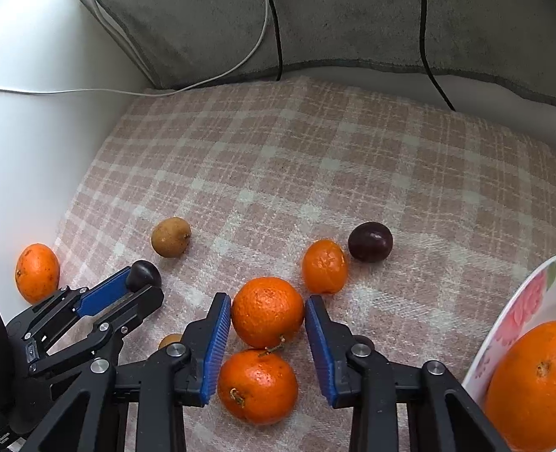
Need the farther of the surface at (481, 205) and the surface at (71, 276) from the camera.
A: the surface at (481, 205)
B: the surface at (71, 276)
-> B
what depth is the surface at (387, 82) at
A: 7.2 in
B: 4.1 in
C: 12.6 in
D: 22.2 in
-> A
What's the camera's distance to the surface at (254, 255)?
A: 6.3 in
B: 10.1 in
-> A
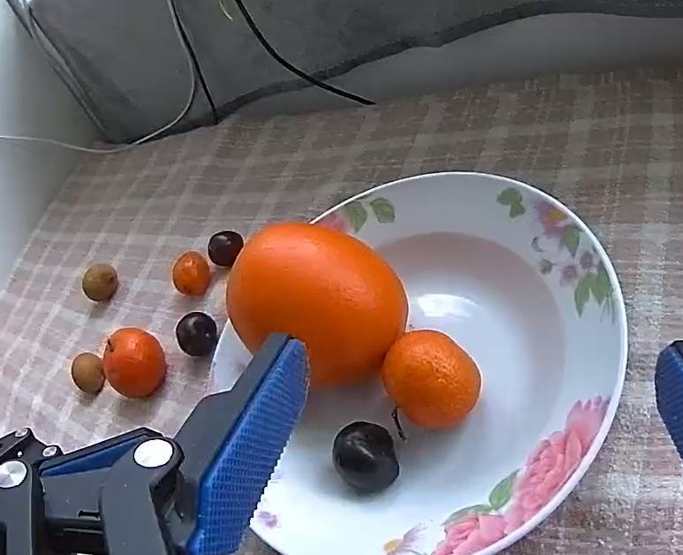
Need the farther of the surface at (91, 217) and the surface at (483, 410) from the camera.
A: the surface at (483, 410)
B: the surface at (91, 217)
-> B
what depth is the surface at (322, 253) at
A: 8.3 in
B: 4.1 in
-> A
What's the camera's distance to the surface at (536, 122)?
A: 11.4 in
B: 20.5 in
-> A
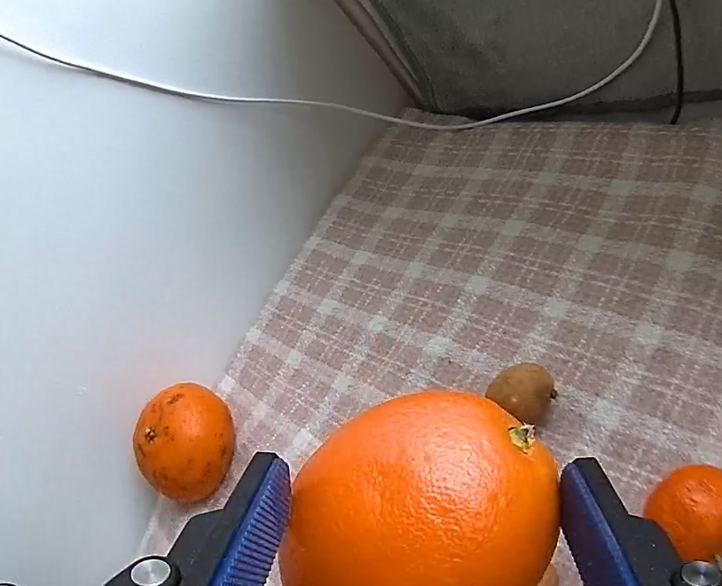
Need the farther of the surface at (605, 535) and the surface at (594, 393) from the camera.
A: the surface at (605, 535)
B: the surface at (594, 393)
-> B
what depth is the surface at (445, 344) at
A: 5.0 in
B: 2.3 in
C: 10.8 in
D: 1.0 in
-> C
What's the camera's distance to the surface at (528, 157)?
A: 21.5 in
B: 12.4 in
-> B
